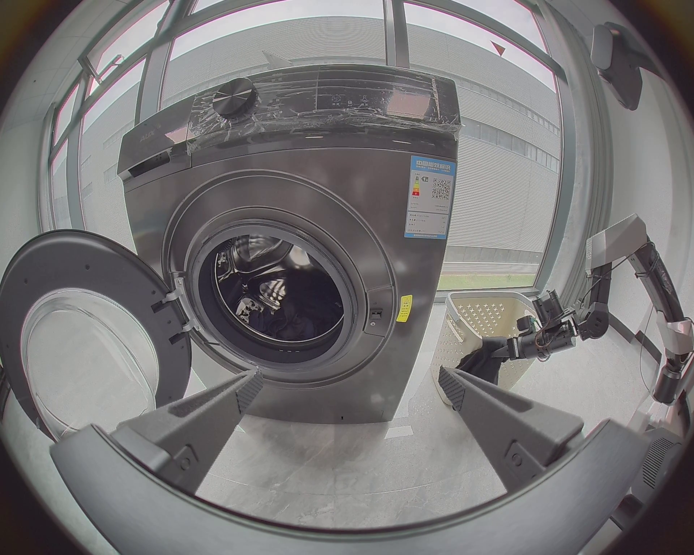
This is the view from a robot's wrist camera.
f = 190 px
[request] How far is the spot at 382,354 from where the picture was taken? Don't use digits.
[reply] thirty-five centimetres
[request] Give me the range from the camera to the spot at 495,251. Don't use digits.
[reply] one hundred twelve centimetres
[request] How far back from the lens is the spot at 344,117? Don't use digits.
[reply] eighteen centimetres
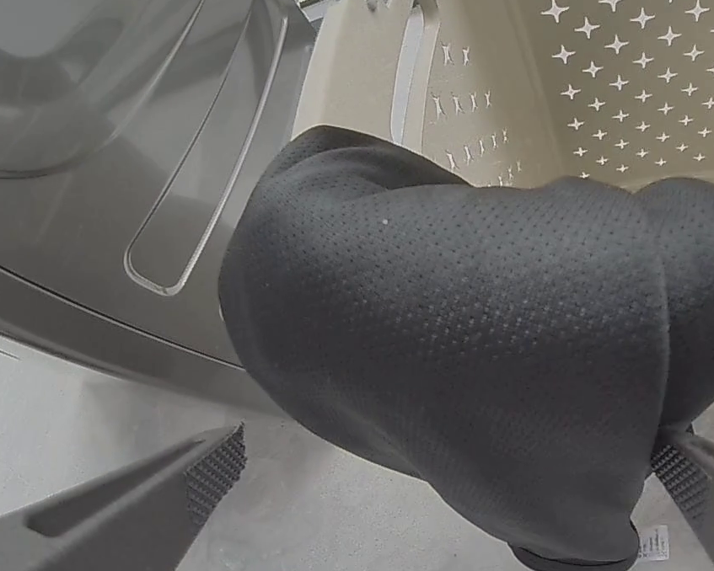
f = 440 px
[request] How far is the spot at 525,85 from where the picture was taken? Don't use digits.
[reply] twenty-nine centimetres
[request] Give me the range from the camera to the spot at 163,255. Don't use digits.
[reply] twenty-seven centimetres
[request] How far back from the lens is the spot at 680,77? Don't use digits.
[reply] twenty-five centimetres
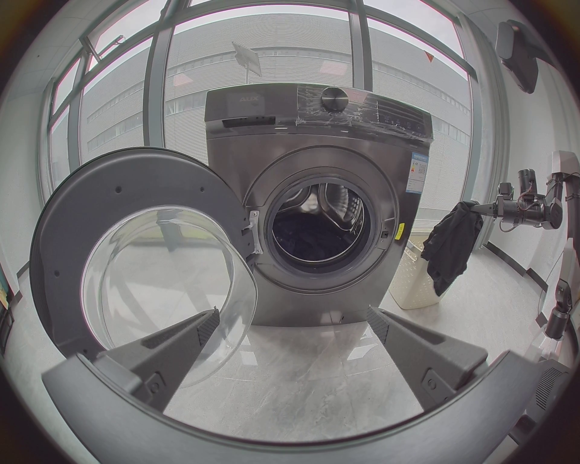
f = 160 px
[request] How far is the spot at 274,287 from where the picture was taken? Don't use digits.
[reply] fifty centimetres
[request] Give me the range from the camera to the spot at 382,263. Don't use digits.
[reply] forty-seven centimetres
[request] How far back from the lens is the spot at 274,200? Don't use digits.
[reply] thirty-eight centimetres
